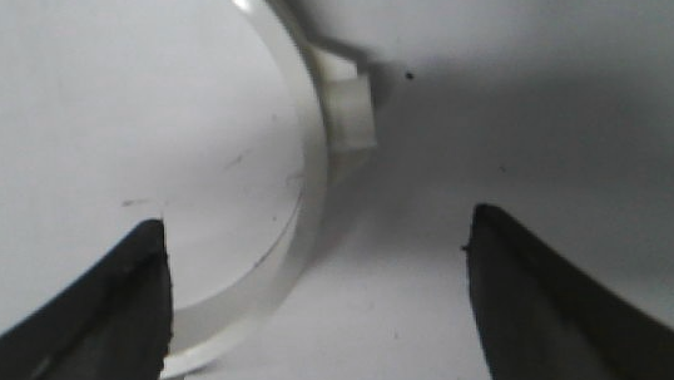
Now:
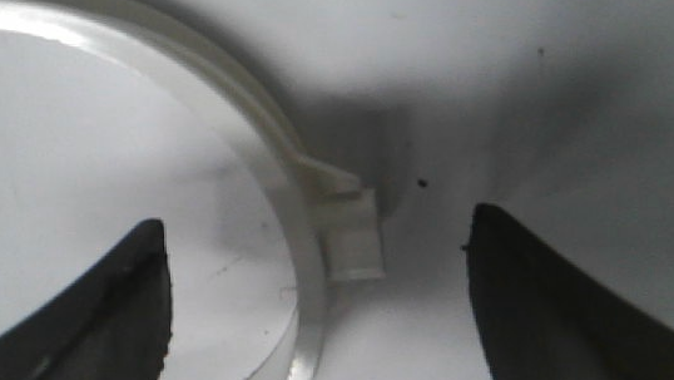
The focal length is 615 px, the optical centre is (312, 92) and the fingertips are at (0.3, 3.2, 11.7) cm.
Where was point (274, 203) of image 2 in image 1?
[290, 88]
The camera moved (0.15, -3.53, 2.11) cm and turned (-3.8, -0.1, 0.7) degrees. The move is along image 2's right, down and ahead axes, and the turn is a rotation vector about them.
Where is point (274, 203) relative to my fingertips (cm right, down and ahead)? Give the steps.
Same point in image 1: (290, 88)
Lens distortion: small
With the camera's turn undone = (290, 88) rotated by (3.8, 0.1, -0.7) degrees = (291, 47)
Disparity in y = 47 − 203 = -156 px
Pixels from centre = 47 − 92 = -45 px
Depth = (focal length × move down − pixels from centre × move ahead) / disparity = (615 × (-3.53) − (-45) × 2.11) / (-156) = (-2170.95 − (-94.95)) / (-156) = -2076 / (-156) = 13.3 cm
Right of the camera = (x − centre x) × depth / focal length = (274 − 312) × 13.3 / 615 = -0.8 cm
Down from the camera = (y − centre y) × depth / focal length = (203 − 92) × 13.3 / 615 = 2.4 cm
Offset = (right, down, depth) − fingertips = (-0.8, 2.4, 13.3) − (0.3, 3.2, 11.7) = (-1.1, -0.8, 1.6) cm
Between the fingers? no
